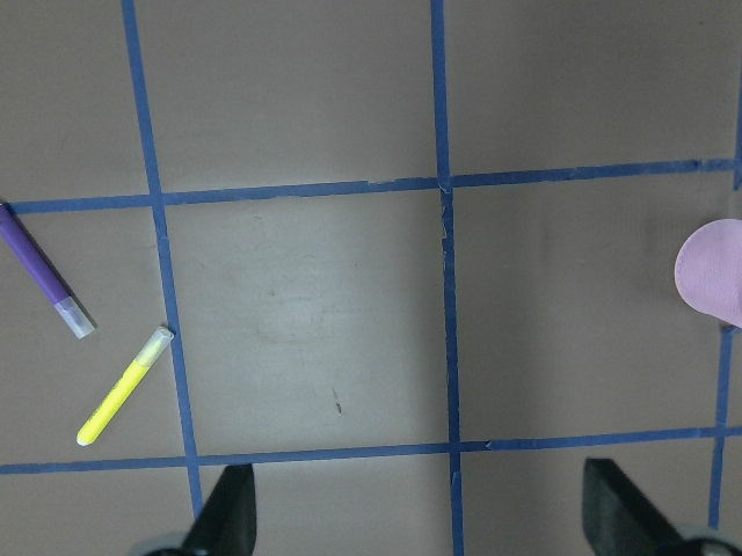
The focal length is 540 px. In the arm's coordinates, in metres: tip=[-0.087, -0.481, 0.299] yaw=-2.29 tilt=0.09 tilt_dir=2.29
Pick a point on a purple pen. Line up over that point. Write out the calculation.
Purple pen: at (39, 272)
Going straight down, the gripper lands at: (393, 277)
Error right in the picture ≈ -0.299 m
Error up in the picture ≈ 0.009 m
Picture right, in the arm's axes = (cos(yaw), sin(yaw)) = (cos(-2.29), sin(-2.29)) = (-0.659, -0.752)
Picture up, in the arm's axes = (-sin(yaw), cos(yaw)) = (0.752, -0.659)
Move = error right · picture right + error up · picture up = -0.299 · (-0.659, -0.752) + 0.009 · (0.752, -0.659) = (0.204, 0.219) m
Target = tip + move = (-0.087, -0.481) + (0.204, 0.219) = (0.117, -0.262) m
Length of the move = √(0.204² + 0.219²) = 0.299 m
Lined up already (within 0.02 m)? 0.299 ≥ 0.02, so no
